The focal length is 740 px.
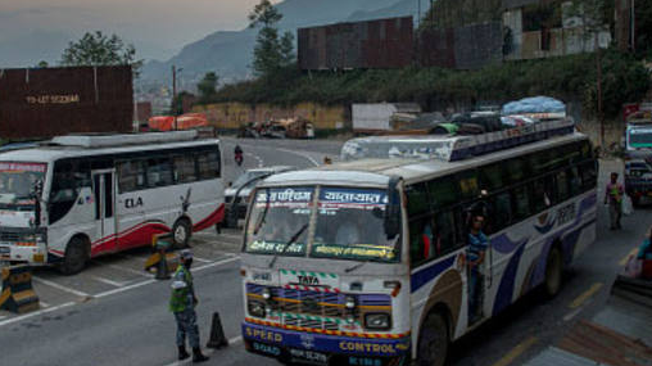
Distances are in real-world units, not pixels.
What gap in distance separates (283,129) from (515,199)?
6485cm

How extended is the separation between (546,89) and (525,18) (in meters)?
11.8

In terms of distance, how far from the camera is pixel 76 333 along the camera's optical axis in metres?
12.7

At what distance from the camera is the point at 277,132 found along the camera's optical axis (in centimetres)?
7647

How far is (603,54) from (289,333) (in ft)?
159

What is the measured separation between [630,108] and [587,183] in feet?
80.8

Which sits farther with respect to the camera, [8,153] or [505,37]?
[505,37]

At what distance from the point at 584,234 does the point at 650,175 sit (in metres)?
8.94

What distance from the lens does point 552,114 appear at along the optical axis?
1532 inches

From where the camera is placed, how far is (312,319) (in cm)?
883

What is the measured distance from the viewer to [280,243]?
29.9 ft

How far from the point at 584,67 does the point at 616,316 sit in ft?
153

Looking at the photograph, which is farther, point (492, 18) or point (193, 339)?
point (492, 18)

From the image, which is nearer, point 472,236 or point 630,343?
point 630,343

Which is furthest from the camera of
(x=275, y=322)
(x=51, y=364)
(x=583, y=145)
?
(x=583, y=145)

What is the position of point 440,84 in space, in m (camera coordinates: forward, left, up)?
(65.58, -10.06, 8.67)

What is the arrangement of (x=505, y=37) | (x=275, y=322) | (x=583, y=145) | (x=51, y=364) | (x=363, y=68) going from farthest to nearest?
(x=363, y=68)
(x=505, y=37)
(x=583, y=145)
(x=51, y=364)
(x=275, y=322)

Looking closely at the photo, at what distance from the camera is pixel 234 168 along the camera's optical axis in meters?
49.0

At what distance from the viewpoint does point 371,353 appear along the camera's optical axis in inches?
337

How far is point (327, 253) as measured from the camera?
8751 millimetres

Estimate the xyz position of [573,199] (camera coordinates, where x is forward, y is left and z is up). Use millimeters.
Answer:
(15162, -4985, -338)

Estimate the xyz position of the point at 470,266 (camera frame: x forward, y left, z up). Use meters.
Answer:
(10.31, -1.99, -1.15)

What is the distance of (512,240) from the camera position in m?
11.8
